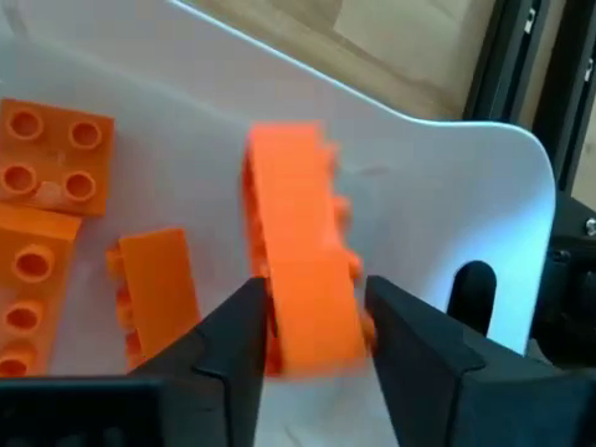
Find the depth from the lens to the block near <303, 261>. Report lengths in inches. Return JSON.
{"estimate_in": 3.8}
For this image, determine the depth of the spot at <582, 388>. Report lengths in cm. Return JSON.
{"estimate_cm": 3.8}
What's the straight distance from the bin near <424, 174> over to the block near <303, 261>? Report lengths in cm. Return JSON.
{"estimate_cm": 9.5}
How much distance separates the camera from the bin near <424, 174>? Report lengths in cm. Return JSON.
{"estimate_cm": 17.1}
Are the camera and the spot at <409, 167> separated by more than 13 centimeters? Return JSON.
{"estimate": true}
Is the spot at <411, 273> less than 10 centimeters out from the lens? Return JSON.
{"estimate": false}
